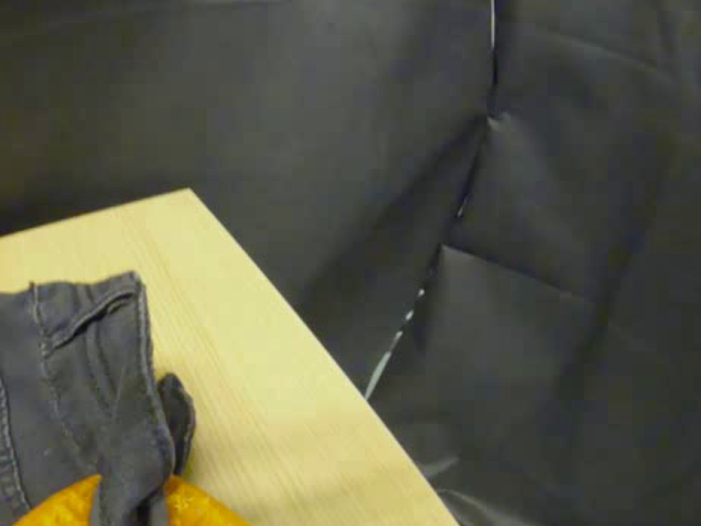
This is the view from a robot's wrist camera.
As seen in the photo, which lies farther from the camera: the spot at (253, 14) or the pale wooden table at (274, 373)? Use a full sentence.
Between the spot at (253, 14) and the pale wooden table at (274, 373), the one lying at greater depth is the spot at (253, 14).
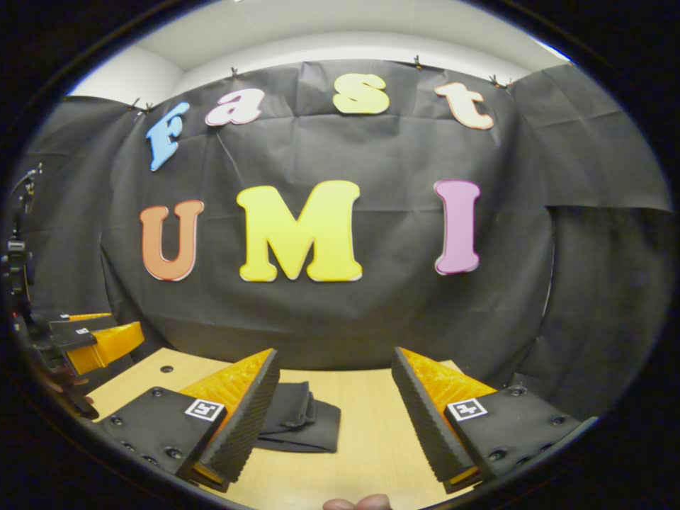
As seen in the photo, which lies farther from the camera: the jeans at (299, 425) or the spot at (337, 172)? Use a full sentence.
Between the jeans at (299, 425) and the spot at (337, 172), the one lying at greater depth is the spot at (337, 172).
